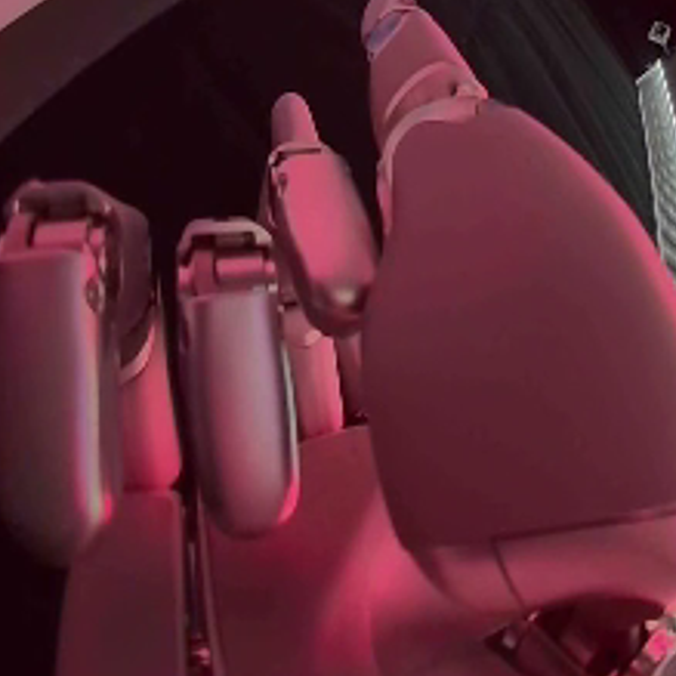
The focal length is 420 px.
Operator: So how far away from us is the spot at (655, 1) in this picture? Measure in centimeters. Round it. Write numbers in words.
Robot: one hundred eighty-one centimetres
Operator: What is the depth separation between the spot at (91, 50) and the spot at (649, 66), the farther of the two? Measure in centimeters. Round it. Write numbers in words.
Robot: one hundred eighty centimetres
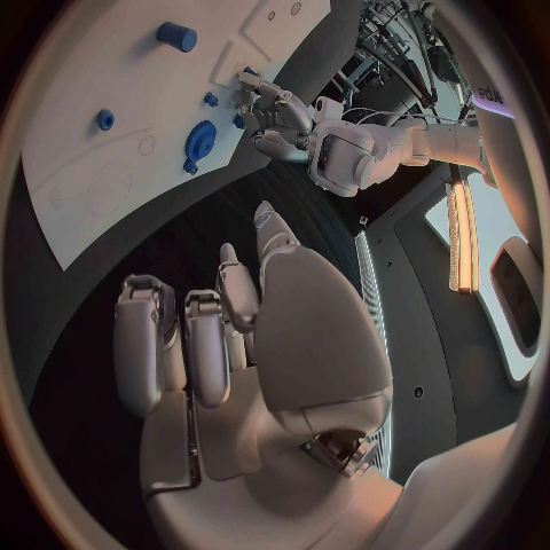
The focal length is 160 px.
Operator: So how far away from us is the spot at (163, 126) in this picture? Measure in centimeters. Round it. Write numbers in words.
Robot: thirteen centimetres
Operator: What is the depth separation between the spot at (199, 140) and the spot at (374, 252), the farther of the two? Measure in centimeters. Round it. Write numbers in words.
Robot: one hundred ninety-six centimetres
